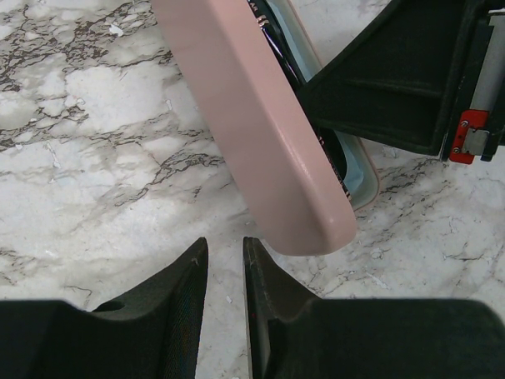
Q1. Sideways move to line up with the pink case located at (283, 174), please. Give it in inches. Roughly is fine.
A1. Right 1 inch

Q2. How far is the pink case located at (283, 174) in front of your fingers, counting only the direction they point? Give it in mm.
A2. Around 10 millimeters

